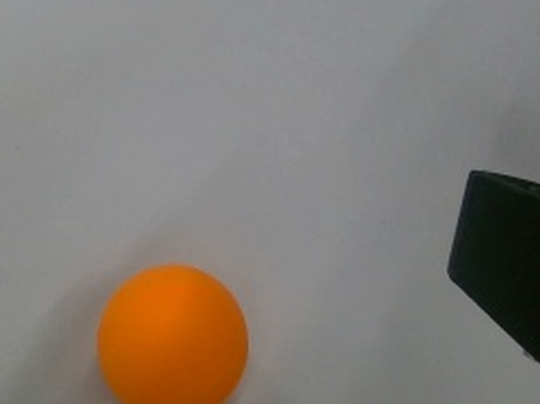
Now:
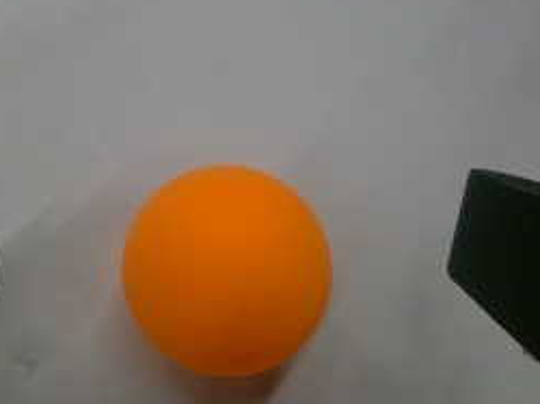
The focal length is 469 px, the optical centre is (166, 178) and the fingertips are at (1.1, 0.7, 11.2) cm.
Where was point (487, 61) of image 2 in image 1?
[399, 142]
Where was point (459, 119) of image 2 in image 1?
[372, 197]
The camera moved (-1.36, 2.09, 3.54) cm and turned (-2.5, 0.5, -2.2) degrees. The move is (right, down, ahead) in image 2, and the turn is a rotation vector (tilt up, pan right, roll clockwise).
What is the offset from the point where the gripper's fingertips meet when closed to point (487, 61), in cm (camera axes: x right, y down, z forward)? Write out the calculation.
Match in image 1: (399, 142)
Lens distortion: small
With the camera's turn undone = (399, 142) rotated by (2.5, -0.5, 2.2) degrees = (396, 130)
Shift in x = 396 - 487 = -91 px
Pixels from centre = 396 - 166 = 230 px
Depth = (focal length · move right - pixels from centre · move ahead) / shift = (469 · (-1.36) - 230 · 3.54) / (-91) = (-637.84 - 814.2) / (-91) = -1452.04 / (-91) = 16.0 cm
Right of the camera = (x - centre x) · depth / focal length = (487 - 166) · 16.0 / 469 = 11.0 cm
Down from the camera = (y - centre y) · depth / focal length = (61 - 178) · 16.0 / 469 = -4.0 cm
Offset = (right, down, depth) - fingertips = (11.0, -4.0, 16.0) - (1.1, 0.7, 11.2) = (9.9, -4.7, 4.8) cm
Would closing now pinch that exact spot? no
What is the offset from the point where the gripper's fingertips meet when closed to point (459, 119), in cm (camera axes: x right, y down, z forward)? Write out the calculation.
Match in image 1: (372, 197)
Lens distortion: small
With the camera's turn undone = (372, 197) rotated by (2.5, -0.5, 2.2) degrees = (366, 184)
Shift in x = 366 - 459 = -93 px
Pixels from centre = 366 - 166 = 200 px
Depth = (focal length · move right - pixels from centre · move ahead) / shift = (469 · (-1.36) - 200 · 3.54) / (-93) = (-637.84 - 708) / (-93) = -1345.84 / (-93) = 14.5 cm
Right of the camera = (x - centre x) · depth / focal length = (459 - 166) · 14.5 / 469 = 9.1 cm
Down from the camera = (y - centre y) · depth / focal length = (119 - 178) · 14.5 / 469 = -1.8 cm
Offset = (right, down, depth) - fingertips = (9.1, -1.8, 14.5) - (1.1, 0.7, 11.2) = (8.0, -2.5, 3.3) cm
Would closing now pinch that exact spot? no
